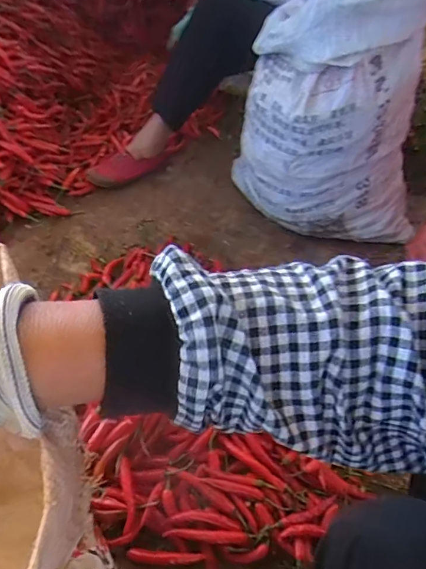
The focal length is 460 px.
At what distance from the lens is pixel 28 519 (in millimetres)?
202

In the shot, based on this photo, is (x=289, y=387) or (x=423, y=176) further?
(x=423, y=176)

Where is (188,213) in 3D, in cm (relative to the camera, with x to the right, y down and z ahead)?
(-6.8, -19.0, 126.8)

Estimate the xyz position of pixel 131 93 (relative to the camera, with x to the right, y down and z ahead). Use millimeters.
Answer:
(-262, -597, 1497)

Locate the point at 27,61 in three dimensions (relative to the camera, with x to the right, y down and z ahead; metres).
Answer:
(-0.498, -0.592, 1.260)

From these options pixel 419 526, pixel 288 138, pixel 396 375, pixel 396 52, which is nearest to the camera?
pixel 396 375

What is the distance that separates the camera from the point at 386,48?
2.639 ft

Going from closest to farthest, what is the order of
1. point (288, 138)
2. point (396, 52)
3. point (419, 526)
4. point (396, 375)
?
point (396, 375)
point (419, 526)
point (396, 52)
point (288, 138)

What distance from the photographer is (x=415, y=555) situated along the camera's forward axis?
292 mm

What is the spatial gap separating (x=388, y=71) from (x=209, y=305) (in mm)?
780

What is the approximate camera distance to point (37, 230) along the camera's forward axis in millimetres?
1184

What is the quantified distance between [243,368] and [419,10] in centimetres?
79.7

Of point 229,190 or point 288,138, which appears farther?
point 229,190

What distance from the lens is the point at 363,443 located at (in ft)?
0.83

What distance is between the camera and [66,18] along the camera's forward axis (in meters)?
1.59

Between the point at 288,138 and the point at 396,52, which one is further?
the point at 288,138

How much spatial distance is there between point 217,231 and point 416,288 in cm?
93.2

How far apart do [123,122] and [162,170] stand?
245 mm

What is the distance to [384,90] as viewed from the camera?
842 millimetres

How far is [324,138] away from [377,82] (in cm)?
11.8

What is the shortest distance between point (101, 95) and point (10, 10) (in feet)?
1.33

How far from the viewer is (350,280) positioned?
0.25 meters

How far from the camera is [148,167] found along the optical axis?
1.34m
